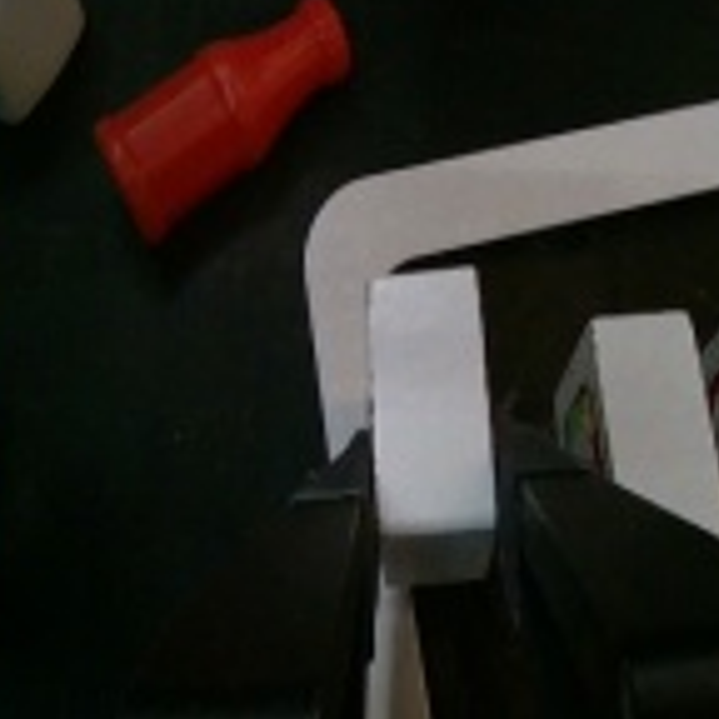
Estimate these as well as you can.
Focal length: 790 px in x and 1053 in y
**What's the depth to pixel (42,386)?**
About 22.4 centimetres.

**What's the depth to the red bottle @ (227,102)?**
About 21.9 centimetres.

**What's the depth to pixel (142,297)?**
About 22.9 centimetres.

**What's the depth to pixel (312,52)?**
About 22.8 centimetres.

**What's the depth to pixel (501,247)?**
About 21.0 centimetres.

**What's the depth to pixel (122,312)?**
About 22.8 centimetres.

